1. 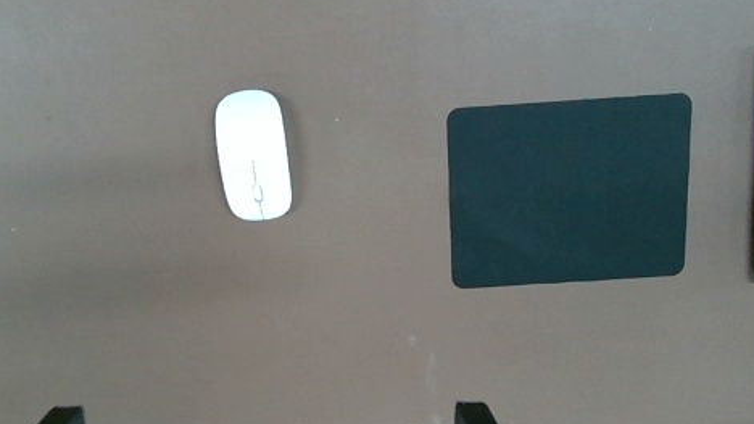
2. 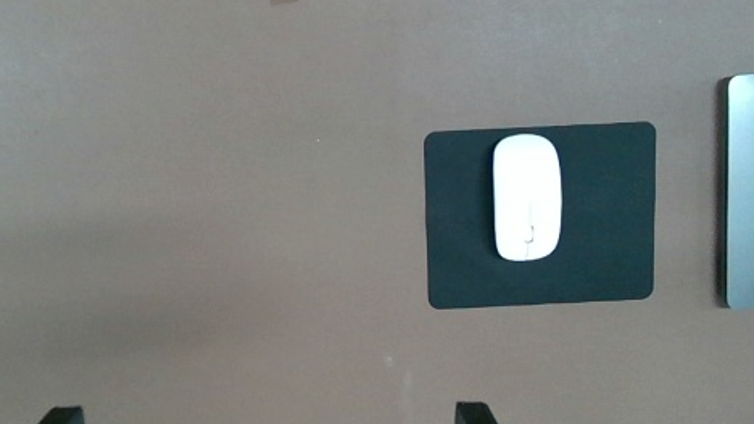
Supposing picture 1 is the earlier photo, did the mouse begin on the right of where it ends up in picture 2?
No
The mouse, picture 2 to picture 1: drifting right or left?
Left
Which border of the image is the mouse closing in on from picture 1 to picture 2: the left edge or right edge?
Right edge
